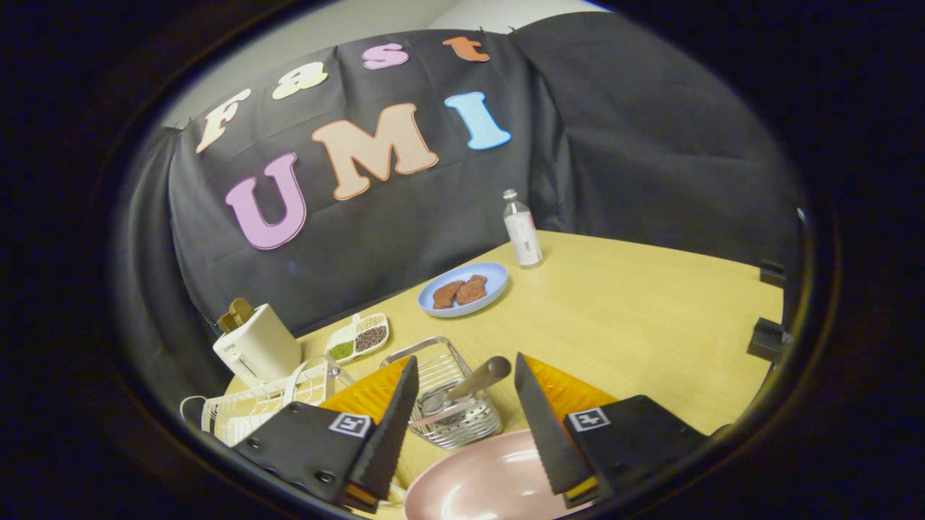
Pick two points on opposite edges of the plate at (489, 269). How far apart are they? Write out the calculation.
Real size ≈ 20.9 cm
Edge pixels: (419, 305), (507, 276)
Size in pixels = √((507 - 419)² + (305 - 276)²) = 93 px
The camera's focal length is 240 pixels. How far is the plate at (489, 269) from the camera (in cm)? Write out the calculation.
Distance = focal length · real size / size in pixels = 240 · 20.9 / 93 = 53.9 cm
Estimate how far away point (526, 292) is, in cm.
45.9
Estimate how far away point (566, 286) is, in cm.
43.2
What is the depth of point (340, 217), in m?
0.635
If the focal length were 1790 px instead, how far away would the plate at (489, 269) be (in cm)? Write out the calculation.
Distance = focal length · real size / size in pixels = 1790 · 20.9 / 93 = 402.3 cm
